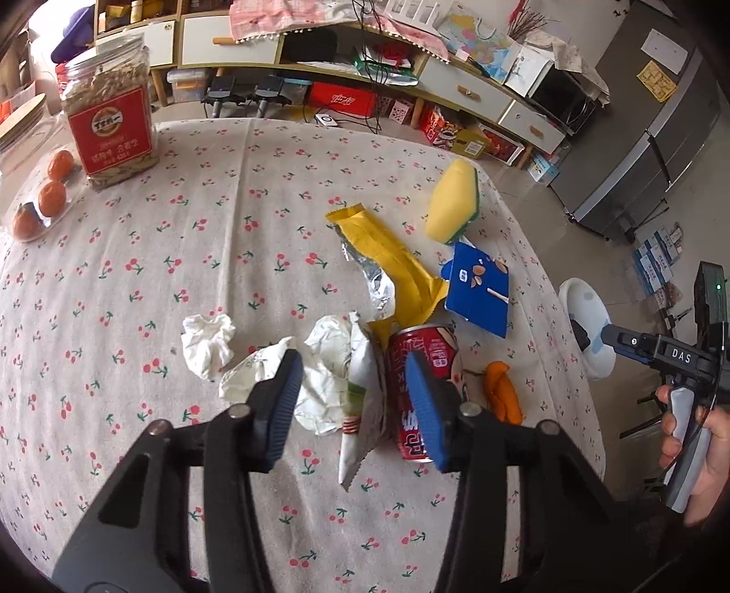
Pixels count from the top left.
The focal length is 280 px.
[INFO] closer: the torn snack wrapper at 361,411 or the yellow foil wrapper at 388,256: the torn snack wrapper
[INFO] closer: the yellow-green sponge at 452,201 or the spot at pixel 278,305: the spot at pixel 278,305
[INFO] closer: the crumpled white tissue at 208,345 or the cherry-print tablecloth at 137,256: the crumpled white tissue
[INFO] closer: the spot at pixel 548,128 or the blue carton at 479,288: the blue carton at 479,288
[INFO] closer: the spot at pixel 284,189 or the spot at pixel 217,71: the spot at pixel 284,189
